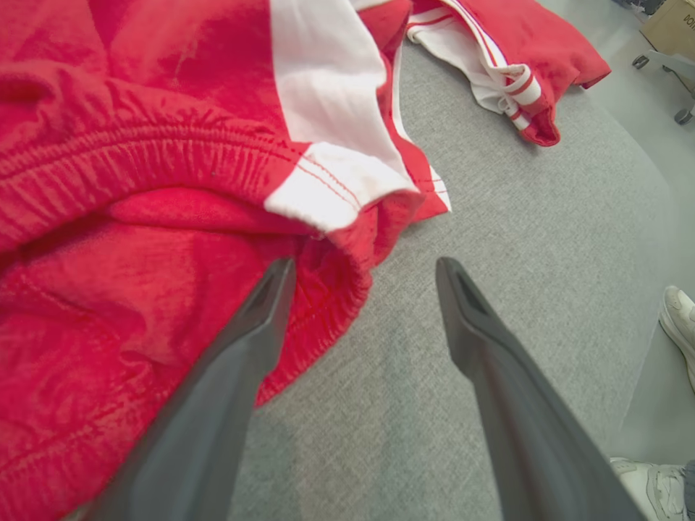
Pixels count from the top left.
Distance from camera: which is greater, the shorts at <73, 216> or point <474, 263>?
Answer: point <474, 263>
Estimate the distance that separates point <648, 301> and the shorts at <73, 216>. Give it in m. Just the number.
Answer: 0.314
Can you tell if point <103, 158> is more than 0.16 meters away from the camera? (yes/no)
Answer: no
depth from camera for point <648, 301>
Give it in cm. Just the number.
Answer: 23.1
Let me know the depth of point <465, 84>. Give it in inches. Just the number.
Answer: 9.3
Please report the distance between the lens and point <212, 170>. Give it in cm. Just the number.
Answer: 9.6
